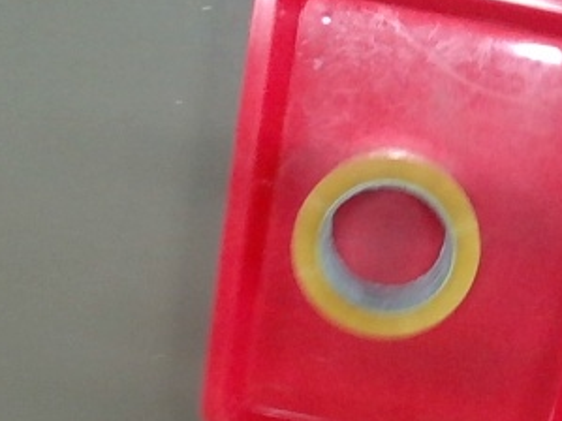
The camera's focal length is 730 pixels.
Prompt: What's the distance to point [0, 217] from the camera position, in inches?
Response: 20.6in

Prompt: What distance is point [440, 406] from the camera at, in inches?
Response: 19.6in

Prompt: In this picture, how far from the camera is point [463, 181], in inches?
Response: 18.4in

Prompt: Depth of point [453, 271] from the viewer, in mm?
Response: 428mm

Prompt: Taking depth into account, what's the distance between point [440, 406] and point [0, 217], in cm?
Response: 33.1cm

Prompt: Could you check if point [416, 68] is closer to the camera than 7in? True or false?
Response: false

